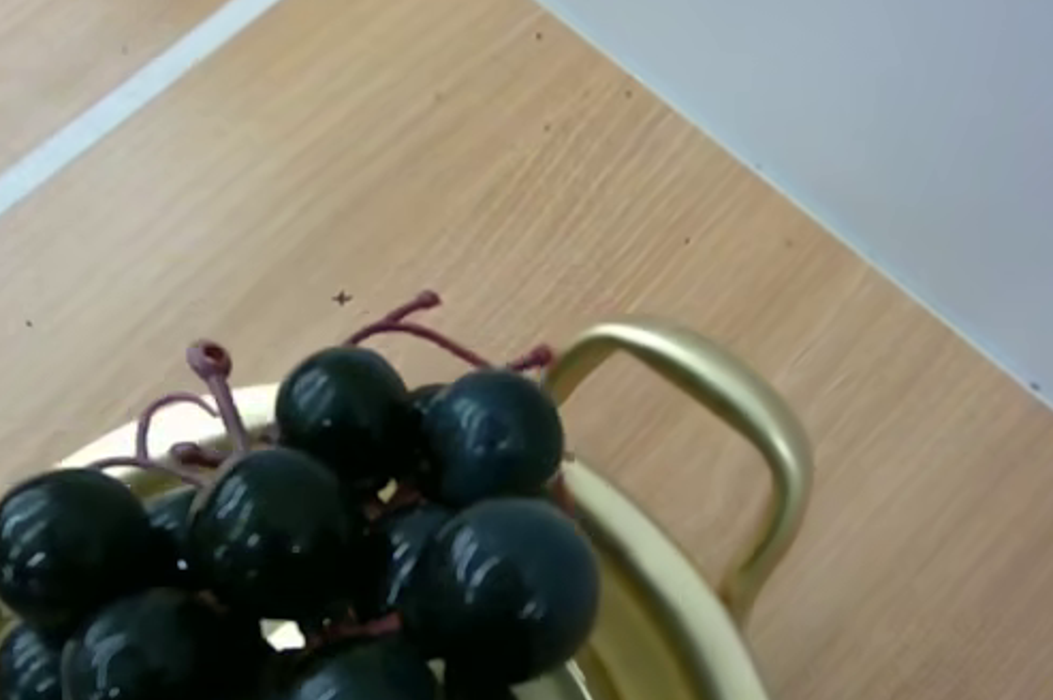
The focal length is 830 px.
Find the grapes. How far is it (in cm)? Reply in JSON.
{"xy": [302, 555], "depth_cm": 10.4}
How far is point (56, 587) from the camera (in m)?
0.104
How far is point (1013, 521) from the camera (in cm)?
21.4
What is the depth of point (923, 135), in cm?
24.7
